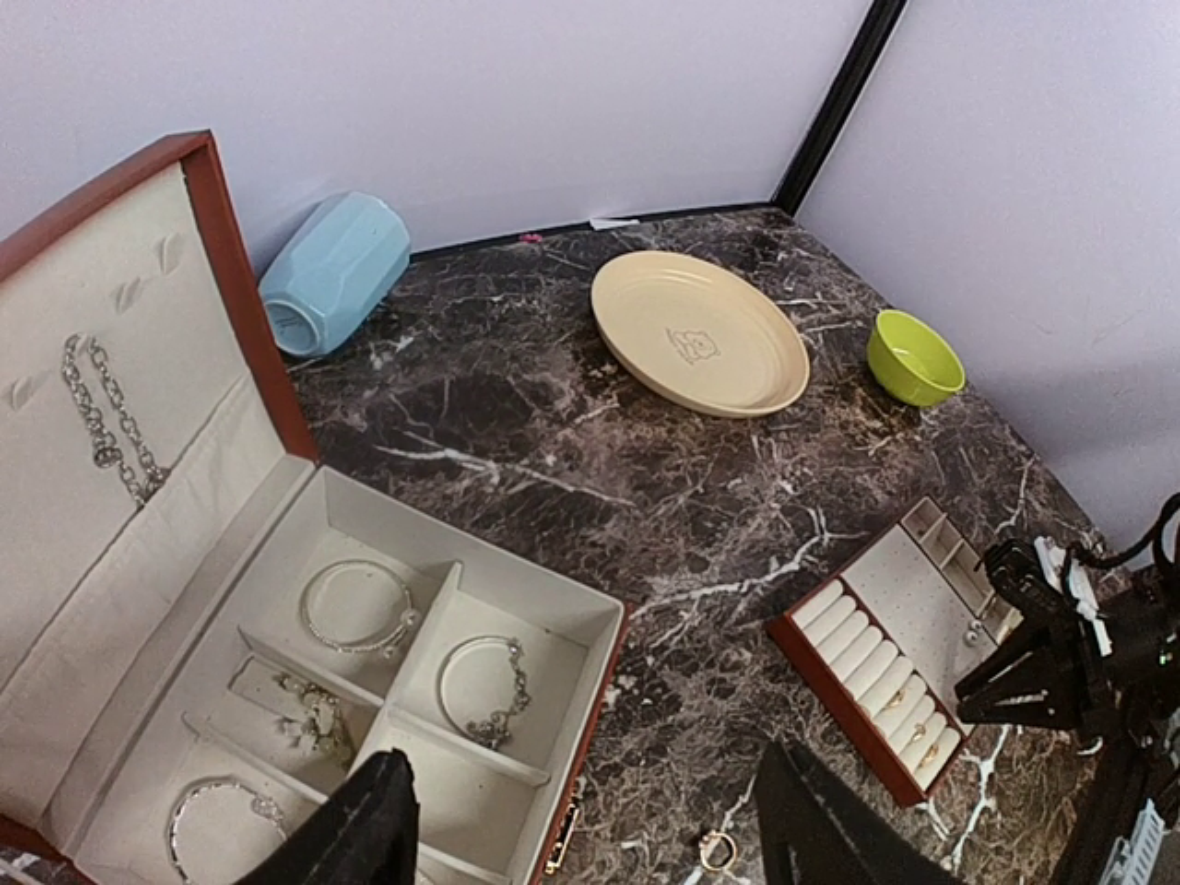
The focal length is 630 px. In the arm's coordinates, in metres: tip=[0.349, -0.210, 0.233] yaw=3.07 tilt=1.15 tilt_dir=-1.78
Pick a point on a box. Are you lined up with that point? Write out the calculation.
Box: at (153, 625)
Where the gripper would land if it went straight down: (459, 855)
Error right in the picture ≈ -0.145 m
Error up in the picture ≈ 0.069 m
Picture right, in the arm's axes = (cos(yaw), sin(yaw)) = (cos(3.07), sin(3.07)) = (-0.997, 0.072)
Picture up, in the arm's axes = (-sin(yaw), cos(yaw)) = (-0.072, -0.997)
Move = error right · picture right + error up · picture up = -0.145 · (-0.997, 0.072) + 0.069 · (-0.072, -0.997) = (0.140, -0.079) m
New position = tip + move = (0.349, -0.210) + (0.140, -0.079) = (0.489, -0.289) m
Length of the move = √(0.140² + (-0.079)²) = 0.161 m
Lined up (within 0.02 m)? 0.161 ≥ 0.02, so no
